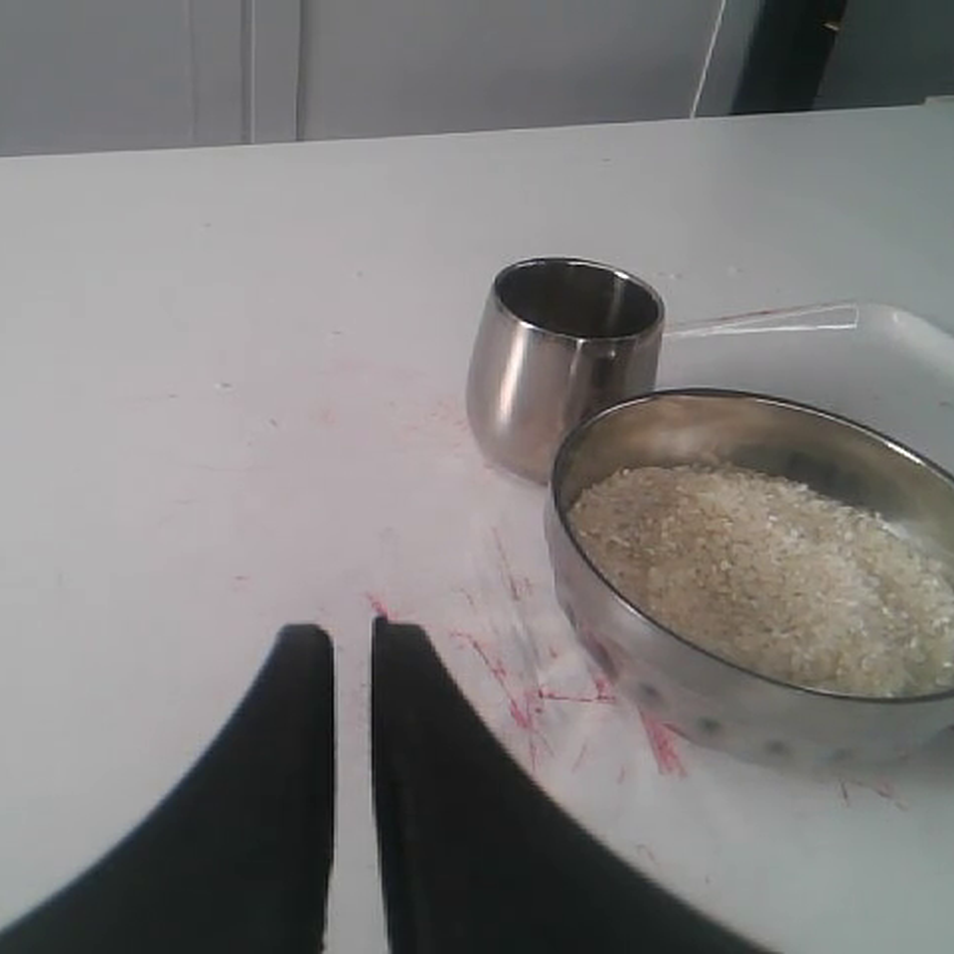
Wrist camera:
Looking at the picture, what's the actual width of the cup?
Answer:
7.8 cm
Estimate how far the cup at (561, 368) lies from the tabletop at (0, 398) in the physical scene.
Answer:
28.2 cm
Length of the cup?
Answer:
11.1 cm
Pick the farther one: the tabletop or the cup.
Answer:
the tabletop
